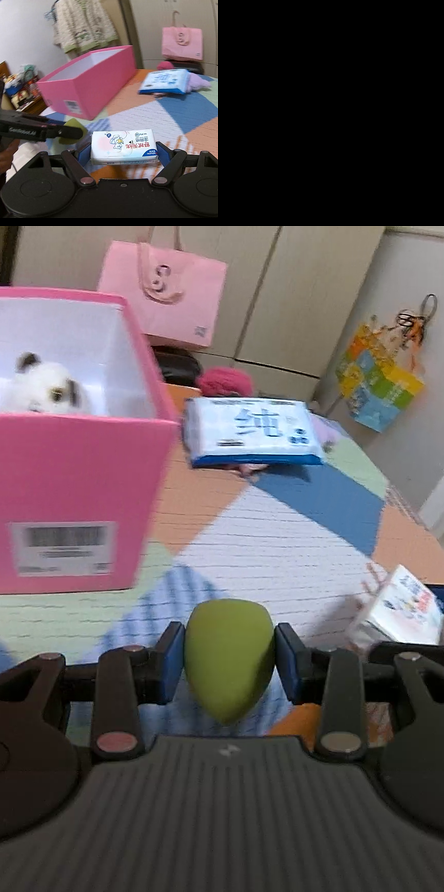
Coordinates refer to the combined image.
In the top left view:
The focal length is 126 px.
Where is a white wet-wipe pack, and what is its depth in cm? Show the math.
Position in the image: (123, 147)
Edge pixels: (91, 148), (156, 146)
Size in the image = √((156 − 91)² + (148 − 146)²) = 65 px
Real size ≈ 7.1 cm
Depth = focal length × real size / size in the image = 126 × 7.1 / 65 = 13.8 cm
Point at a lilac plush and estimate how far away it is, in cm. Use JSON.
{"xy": [197, 81], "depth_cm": 26.9}
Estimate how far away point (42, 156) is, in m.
0.073
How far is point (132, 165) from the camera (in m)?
0.177
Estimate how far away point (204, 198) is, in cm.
3.6
